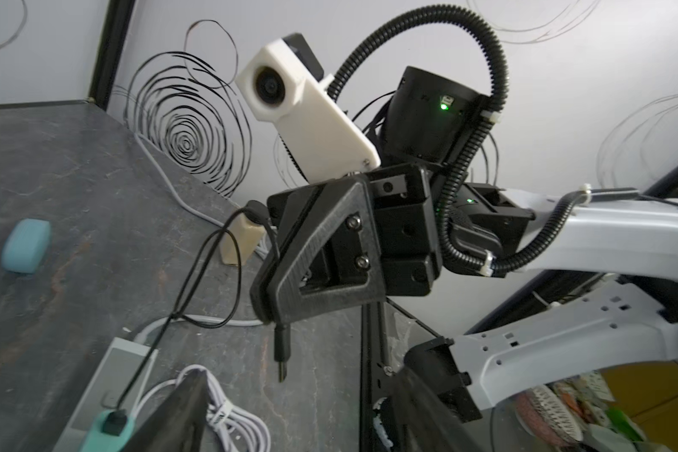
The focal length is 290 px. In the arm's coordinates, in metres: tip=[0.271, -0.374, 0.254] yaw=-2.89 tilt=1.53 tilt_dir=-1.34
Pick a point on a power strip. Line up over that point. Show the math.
Power strip: pixel (100, 378)
Spot straight below the gripper: below the picture
Error right in the picture ≈ -0.071 m
Error up in the picture ≈ 0.093 m
Picture right, in the arm's axes = (cos(yaw), sin(yaw)) = (cos(-2.89), sin(-2.89)) = (-0.969, -0.249)
Picture up, in the arm's axes = (-sin(yaw), cos(yaw)) = (0.249, -0.969)
Move = error right × picture right + error up × picture up = -0.071 × (-0.969, -0.249) + 0.093 × (0.249, -0.969) = (0.092, -0.072) m
Goal = tip + move = (0.271, -0.374) + (0.092, -0.072) = (0.363, -0.446) m
Length of the move = √(0.092² + (-0.072)²) = 0.117 m
Lined up to begin with (within 0.02 m)? 0.117 ≥ 0.02, so no
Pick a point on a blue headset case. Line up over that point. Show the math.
Blue headset case: pixel (24, 246)
Spot straight below the gripper: below the picture
Error right in the picture ≈ -0.197 m
Error up in the picture ≈ 0.180 m
Picture right, in the arm's axes = (cos(yaw), sin(yaw)) = (cos(-2.89), sin(-2.89)) = (-0.969, -0.249)
Picture up, in the arm's axes = (-sin(yaw), cos(yaw)) = (0.249, -0.969)
Move = error right × picture right + error up × picture up = -0.197 × (-0.969, -0.249) + 0.180 × (0.249, -0.969) = (0.236, -0.125) m
Goal = tip + move = (0.271, -0.374) + (0.236, -0.125) = (0.507, -0.499) m
Length of the move = √(0.236² + (-0.125)²) = 0.267 m
Lined up to begin with (within 0.02 m)? 0.267 ≥ 0.02, so no
